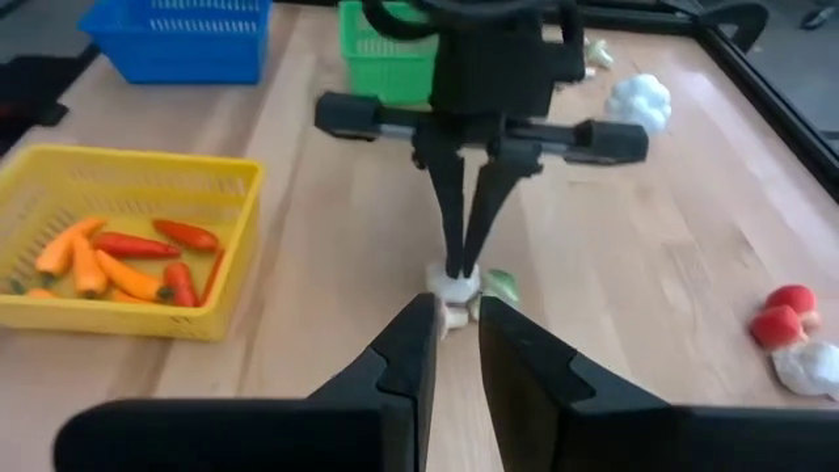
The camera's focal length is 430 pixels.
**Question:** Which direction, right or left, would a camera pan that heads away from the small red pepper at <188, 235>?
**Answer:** right

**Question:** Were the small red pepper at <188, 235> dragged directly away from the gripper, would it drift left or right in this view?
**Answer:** left

